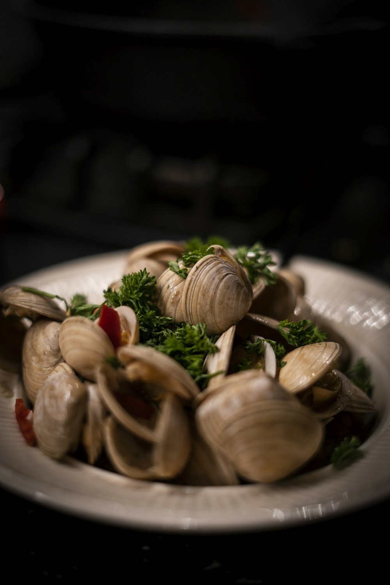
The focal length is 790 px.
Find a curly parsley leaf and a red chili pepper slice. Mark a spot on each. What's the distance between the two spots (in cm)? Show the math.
Curly parsley leaf: at (141, 305), depth ≈ 39.2 cm
Red chili pepper slice: at (24, 422), depth ≈ 38.6 cm
Gap across the image ≈ 8.0 cm
Depth gap = 39.2 − 38.6 = 0.6 cm
Total distance = √(gap across the image² + depth gap²) = √(8.0² + 0.6²) = 8.0 cm
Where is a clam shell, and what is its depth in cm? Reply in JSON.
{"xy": [258, 426], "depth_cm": 32.8}
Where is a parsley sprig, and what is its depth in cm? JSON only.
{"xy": [189, 348], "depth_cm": 37.0}
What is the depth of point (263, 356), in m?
0.381
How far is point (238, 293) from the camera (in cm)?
38.1
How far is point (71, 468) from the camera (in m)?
0.355
